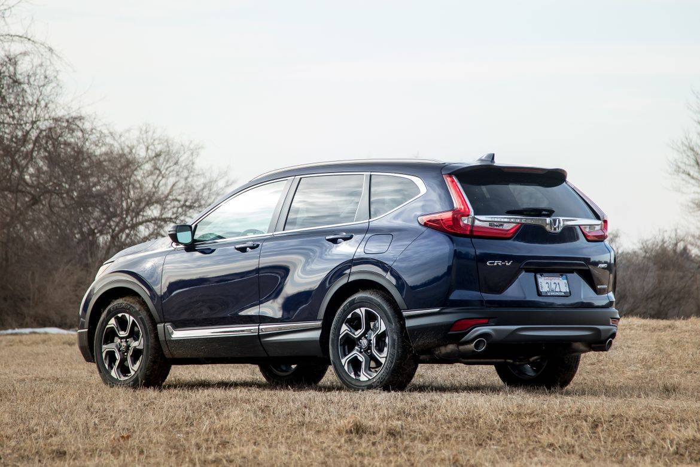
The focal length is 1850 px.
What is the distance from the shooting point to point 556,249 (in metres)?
14.1

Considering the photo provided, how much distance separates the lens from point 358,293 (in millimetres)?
14555

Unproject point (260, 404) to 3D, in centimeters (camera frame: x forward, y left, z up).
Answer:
(1278, 62, -118)

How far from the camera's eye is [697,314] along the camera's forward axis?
71.7 metres

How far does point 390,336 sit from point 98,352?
15.8ft

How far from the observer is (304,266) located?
50.1 feet

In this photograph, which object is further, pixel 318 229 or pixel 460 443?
pixel 318 229

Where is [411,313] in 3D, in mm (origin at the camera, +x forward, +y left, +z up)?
(13734, -454, -591)

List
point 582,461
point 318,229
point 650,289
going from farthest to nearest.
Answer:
point 650,289 > point 318,229 > point 582,461

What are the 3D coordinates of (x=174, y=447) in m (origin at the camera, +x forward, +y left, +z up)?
(10.46, 0.99, -1.21)

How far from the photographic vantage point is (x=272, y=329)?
51.4 feet

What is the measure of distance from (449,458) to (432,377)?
10.6 metres

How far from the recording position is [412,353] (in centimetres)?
1406

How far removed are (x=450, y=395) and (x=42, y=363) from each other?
15204 mm

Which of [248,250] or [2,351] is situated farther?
[2,351]

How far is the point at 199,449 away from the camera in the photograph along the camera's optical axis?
1027 centimetres

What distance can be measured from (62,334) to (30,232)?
13.2 m

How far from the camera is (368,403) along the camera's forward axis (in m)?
12.2

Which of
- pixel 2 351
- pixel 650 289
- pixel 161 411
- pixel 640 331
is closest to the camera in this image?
pixel 161 411

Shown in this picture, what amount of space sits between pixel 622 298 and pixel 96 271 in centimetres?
2224

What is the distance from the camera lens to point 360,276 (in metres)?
14.4

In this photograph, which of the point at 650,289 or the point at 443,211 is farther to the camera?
the point at 650,289

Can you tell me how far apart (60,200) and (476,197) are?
4363 centimetres
